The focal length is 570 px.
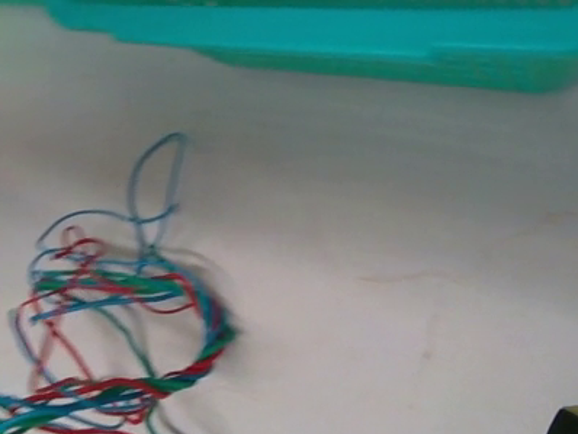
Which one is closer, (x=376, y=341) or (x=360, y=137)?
(x=376, y=341)

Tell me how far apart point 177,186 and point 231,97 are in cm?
6.1

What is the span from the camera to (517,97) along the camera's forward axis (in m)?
0.260

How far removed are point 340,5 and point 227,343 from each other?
19.1 cm

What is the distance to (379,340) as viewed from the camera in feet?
0.844

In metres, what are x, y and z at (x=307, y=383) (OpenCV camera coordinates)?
(0.008, 0.078, 0.266)

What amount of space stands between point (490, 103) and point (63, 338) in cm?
27.2

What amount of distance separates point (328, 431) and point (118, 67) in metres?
0.272

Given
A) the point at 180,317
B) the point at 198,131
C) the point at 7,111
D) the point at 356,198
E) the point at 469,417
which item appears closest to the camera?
the point at 469,417

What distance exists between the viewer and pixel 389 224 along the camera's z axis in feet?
0.886

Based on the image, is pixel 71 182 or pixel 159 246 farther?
pixel 71 182

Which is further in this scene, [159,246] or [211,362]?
[159,246]

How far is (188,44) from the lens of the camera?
8.41 inches

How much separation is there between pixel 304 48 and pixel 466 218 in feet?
0.373

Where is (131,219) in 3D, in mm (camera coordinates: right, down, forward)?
(-95, 2, 341)

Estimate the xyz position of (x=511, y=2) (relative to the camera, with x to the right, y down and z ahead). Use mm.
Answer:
(103, -100, 271)

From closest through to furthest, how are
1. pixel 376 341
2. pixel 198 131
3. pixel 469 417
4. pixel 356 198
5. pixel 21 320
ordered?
1. pixel 469 417
2. pixel 376 341
3. pixel 356 198
4. pixel 198 131
5. pixel 21 320

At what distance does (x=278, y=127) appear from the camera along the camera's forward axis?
31.3 cm

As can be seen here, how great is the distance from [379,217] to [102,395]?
0.172m

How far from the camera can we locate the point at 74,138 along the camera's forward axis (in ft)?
1.263

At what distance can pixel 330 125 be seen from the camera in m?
0.299

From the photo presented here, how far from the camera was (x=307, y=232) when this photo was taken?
288mm

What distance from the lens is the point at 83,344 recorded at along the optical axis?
332mm
